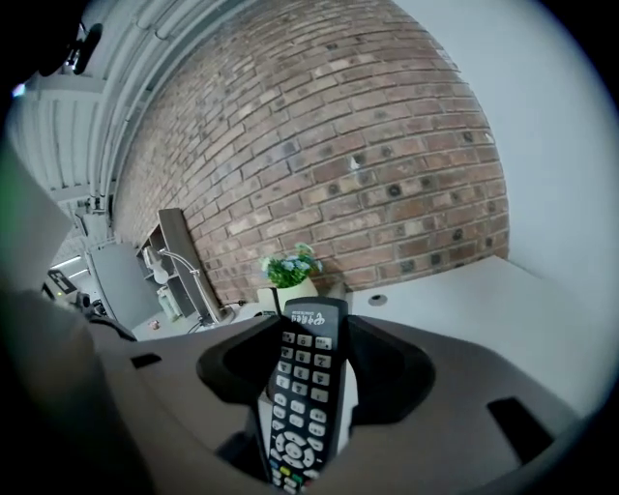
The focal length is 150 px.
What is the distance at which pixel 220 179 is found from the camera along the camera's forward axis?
520 mm

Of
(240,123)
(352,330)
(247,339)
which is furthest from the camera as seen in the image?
(240,123)

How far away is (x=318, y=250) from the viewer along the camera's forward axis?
1.612 ft

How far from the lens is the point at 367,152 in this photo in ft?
1.21

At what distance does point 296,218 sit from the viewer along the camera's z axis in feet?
1.58

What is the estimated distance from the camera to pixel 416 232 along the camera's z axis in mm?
389

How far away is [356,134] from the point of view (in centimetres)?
36.0

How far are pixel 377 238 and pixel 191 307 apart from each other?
111.7 cm

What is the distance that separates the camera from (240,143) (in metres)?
0.46

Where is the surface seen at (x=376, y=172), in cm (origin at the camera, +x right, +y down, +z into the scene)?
(18.7, -21.3, 37.7)

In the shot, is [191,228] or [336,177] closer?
[336,177]

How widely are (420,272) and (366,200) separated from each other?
0.29 m

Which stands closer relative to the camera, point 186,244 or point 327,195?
point 327,195

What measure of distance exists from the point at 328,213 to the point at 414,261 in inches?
12.53

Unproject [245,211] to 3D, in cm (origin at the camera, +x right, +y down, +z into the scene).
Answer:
(-25.8, -13.5, 52.6)

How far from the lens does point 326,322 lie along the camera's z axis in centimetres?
9.2

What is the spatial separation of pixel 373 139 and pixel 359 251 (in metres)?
0.34
